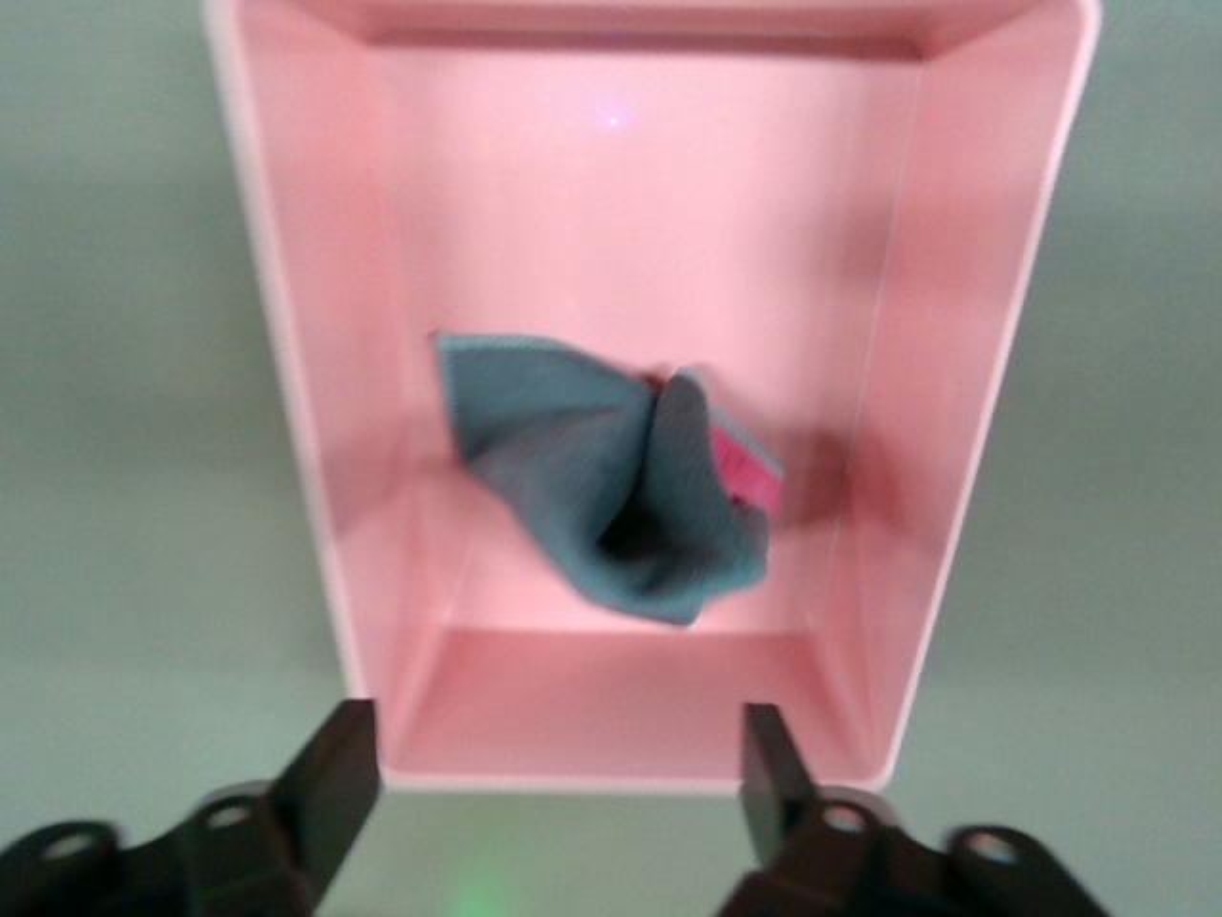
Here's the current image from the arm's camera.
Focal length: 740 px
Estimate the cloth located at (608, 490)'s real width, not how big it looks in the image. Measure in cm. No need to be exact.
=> 11 cm
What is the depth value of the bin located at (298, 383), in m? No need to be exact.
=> 0.25 m
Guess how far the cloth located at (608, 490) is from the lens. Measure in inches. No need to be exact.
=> 13 in
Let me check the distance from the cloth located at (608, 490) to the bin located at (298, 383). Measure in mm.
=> 131 mm
